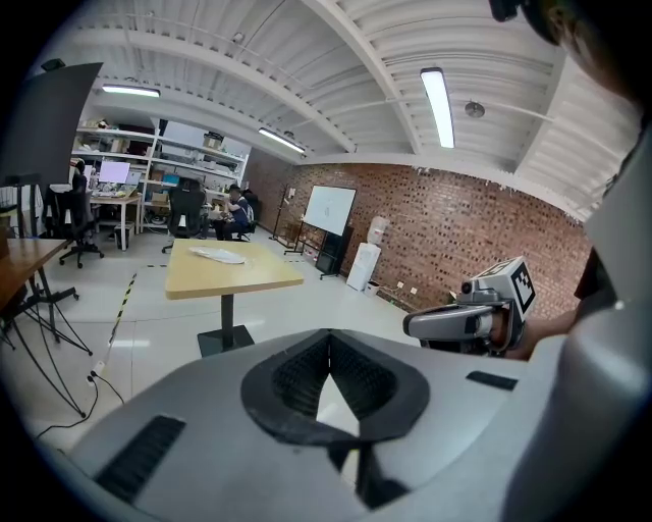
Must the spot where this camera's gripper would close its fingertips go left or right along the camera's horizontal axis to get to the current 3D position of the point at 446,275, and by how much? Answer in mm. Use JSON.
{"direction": "right", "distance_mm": 1878}

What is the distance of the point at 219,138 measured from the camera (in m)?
2.344

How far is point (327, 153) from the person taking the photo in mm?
3573

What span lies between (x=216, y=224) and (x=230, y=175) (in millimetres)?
1294

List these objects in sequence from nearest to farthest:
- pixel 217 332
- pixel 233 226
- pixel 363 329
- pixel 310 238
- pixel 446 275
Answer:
1. pixel 217 332
2. pixel 363 329
3. pixel 446 275
4. pixel 233 226
5. pixel 310 238

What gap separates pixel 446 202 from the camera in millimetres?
2016

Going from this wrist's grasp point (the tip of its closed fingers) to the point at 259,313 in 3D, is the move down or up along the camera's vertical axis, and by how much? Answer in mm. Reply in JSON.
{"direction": "down", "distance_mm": 549}

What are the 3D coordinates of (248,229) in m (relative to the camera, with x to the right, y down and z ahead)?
(-1.553, -0.500, 2.827)

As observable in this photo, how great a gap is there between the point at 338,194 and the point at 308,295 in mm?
1955

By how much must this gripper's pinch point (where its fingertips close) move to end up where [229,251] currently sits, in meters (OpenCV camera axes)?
(-0.593, -0.076, 0.729)

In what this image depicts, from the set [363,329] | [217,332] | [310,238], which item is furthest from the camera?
[310,238]

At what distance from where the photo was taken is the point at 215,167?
266.2 centimetres

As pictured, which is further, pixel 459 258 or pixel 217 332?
pixel 459 258

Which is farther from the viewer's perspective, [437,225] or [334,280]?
[334,280]

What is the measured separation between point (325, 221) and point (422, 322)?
2.995m

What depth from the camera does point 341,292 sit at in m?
2.536

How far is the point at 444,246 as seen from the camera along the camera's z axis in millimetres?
2070

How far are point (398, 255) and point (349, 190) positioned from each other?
1.473 metres

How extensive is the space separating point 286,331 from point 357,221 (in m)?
2.467

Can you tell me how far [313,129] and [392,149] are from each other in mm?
1808

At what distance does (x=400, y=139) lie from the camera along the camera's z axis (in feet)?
7.552

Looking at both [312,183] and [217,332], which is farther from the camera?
[312,183]

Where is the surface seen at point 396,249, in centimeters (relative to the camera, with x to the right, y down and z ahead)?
(124.2, -10.4, 257.9)

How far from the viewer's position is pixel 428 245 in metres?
2.233

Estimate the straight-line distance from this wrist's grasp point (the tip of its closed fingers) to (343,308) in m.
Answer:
2.091

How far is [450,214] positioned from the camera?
6.525ft

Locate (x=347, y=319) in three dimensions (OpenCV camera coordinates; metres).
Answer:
(0.269, 0.818, 1.849)
